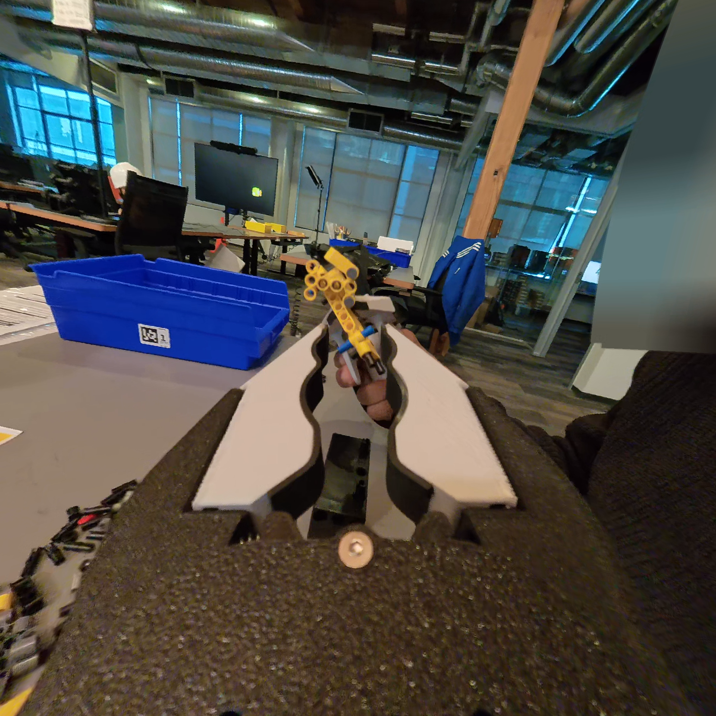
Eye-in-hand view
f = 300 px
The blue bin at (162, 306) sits 0.4 m from the camera.
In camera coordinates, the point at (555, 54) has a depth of 2.2 m.
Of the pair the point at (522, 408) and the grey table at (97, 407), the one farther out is the point at (522, 408).
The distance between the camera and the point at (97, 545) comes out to 0.2 m.
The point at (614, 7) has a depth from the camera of 1.8 m.
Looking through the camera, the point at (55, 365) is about 0.4 m away.
